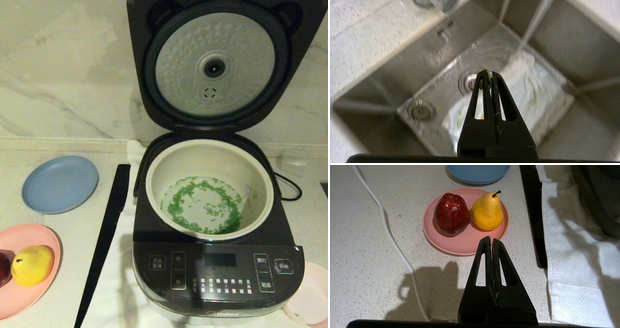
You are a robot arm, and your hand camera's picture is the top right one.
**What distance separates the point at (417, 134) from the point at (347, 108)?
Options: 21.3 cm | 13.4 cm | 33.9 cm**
21.3 cm

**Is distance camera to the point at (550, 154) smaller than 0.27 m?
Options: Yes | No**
No

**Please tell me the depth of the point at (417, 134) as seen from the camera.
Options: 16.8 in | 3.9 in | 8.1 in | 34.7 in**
16.8 in

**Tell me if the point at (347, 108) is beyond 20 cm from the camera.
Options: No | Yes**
Yes

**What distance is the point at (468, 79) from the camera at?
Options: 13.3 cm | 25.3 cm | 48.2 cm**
48.2 cm

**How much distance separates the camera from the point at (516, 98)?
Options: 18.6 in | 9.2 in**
18.6 in

